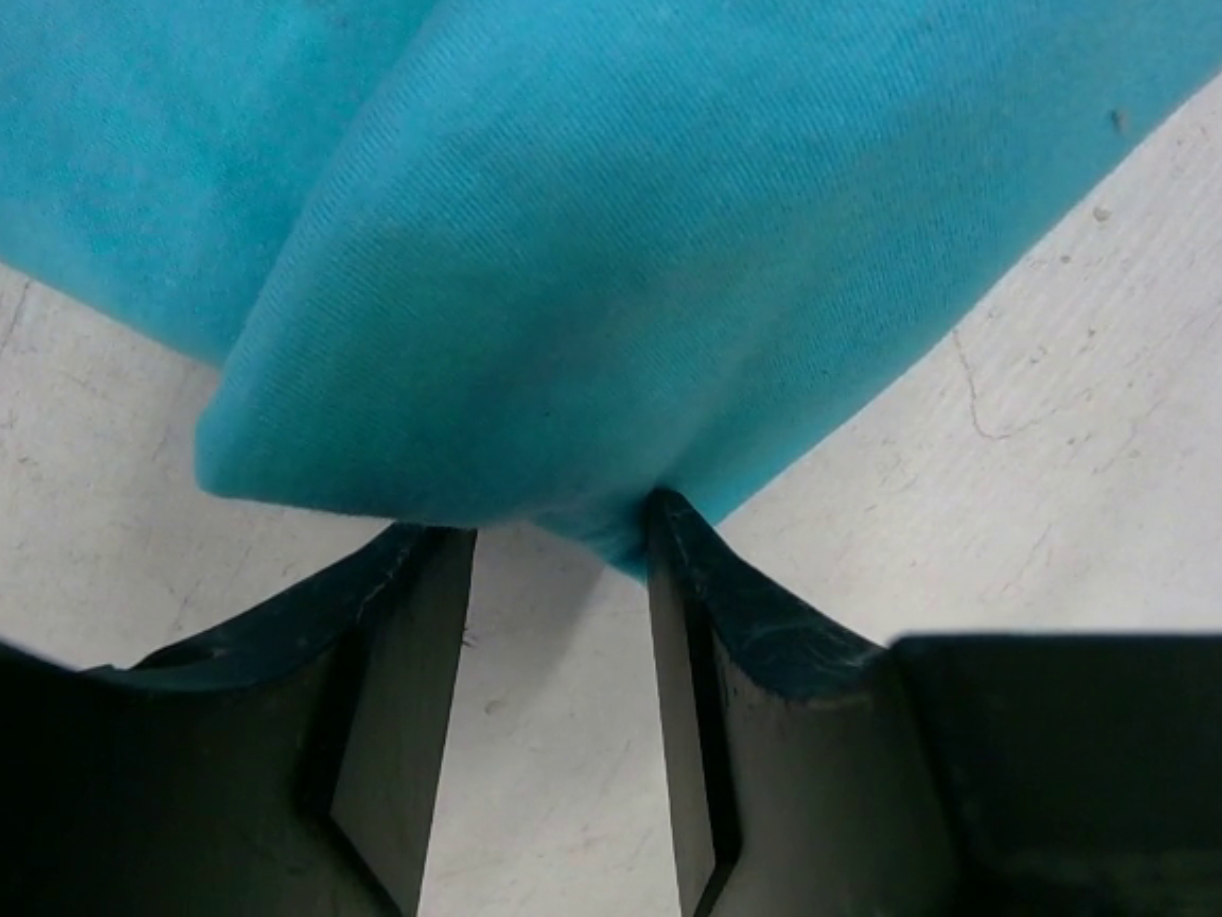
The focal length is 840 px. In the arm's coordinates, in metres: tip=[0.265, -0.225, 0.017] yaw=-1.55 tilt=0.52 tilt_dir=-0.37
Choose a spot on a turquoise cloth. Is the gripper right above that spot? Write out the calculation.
Turquoise cloth: pixel (548, 206)
Where the gripper would land: (556, 509)
Error right in the picture: about -0.006 m
Error up in the picture: about 0.058 m
Picture right, in the arm's axes = (cos(yaw), sin(yaw)) = (cos(-1.55), sin(-1.55)) = (0.021, -1.000)
Picture up, in the arm's axes = (-sin(yaw), cos(yaw)) = (1.000, 0.021)
Move = error right * picture right + error up * picture up = -0.006 * (0.021, -1.000) + 0.058 * (1.000, 0.021) = (0.058, 0.007) m
Goal = tip + move = (0.265, -0.225) + (0.058, 0.007) = (0.323, -0.218) m
Length of the move = sqrt(0.058^2 + 0.007^2) = 0.058 m
Lined up (within 0.02 m)? 0.058 >= 0.02, so no
